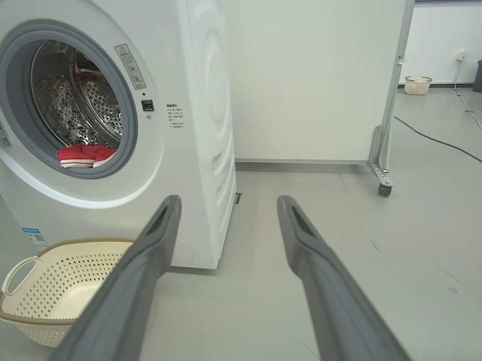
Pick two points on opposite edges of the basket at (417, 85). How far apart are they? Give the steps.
Physical size ≈ 22.3 cm
Edge pixels: (404, 85), (429, 85)
Size in pixels = 429 − 404 = 25 px
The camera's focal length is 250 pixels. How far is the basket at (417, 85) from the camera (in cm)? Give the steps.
Distance from the camera = focal length × physical size ÷ size in pixels = 250 × 22.3 ÷ 25 = 223.0 cm
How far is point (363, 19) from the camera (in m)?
0.805
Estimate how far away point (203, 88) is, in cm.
51.2
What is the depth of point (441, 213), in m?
0.859
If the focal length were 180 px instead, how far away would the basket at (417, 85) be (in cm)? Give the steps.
Distance from the camera = focal length × physical size ÷ size in pixels = 180 × 22.3 ÷ 25 = 160.6 cm
